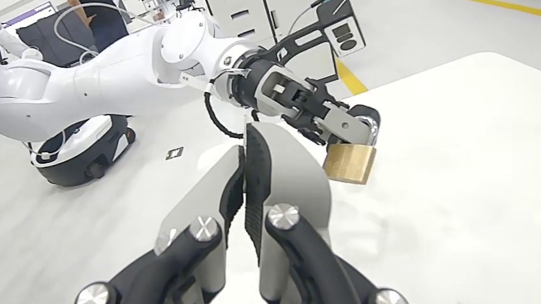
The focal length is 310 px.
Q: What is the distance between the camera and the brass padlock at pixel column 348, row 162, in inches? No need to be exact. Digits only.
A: 11
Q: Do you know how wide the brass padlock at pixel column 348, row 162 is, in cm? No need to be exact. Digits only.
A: 4
